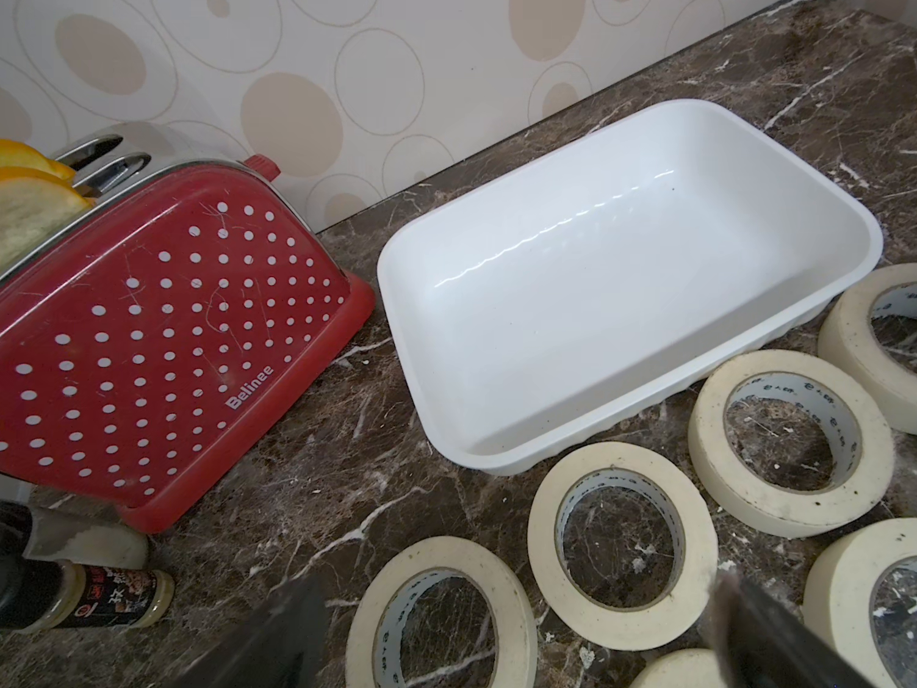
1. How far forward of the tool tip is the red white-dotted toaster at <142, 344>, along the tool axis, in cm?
19.4 cm in the pointing direction.
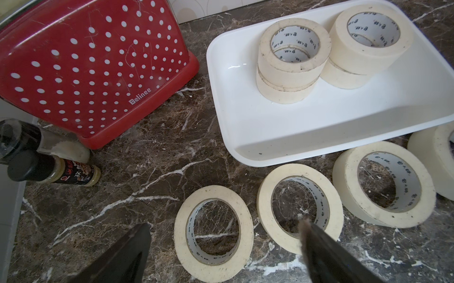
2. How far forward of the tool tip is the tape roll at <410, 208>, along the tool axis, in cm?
9.0 cm in the pointing direction.
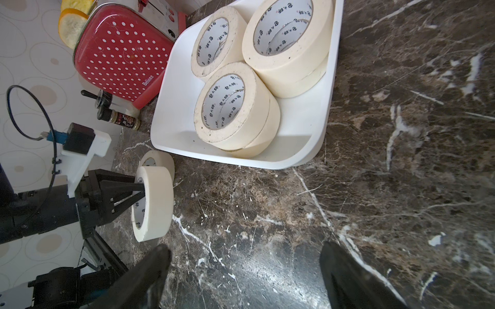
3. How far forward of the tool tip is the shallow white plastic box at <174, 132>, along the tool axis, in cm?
31.6 cm in the pointing direction.
